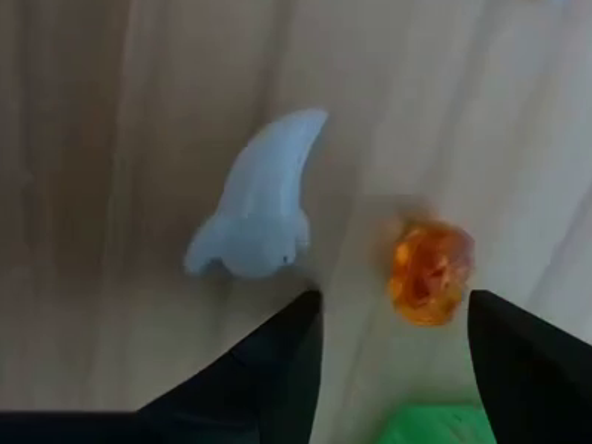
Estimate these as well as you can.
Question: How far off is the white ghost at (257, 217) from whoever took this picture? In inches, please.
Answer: roughly 4 inches

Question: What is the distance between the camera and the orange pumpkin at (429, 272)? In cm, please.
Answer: roughly 11 centimetres

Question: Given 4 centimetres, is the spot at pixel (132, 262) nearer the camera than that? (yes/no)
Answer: no

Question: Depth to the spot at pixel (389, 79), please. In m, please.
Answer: roughly 0.09 metres

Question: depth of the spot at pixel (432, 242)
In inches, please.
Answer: roughly 4 inches

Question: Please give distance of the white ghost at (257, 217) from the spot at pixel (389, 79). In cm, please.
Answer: roughly 4 centimetres

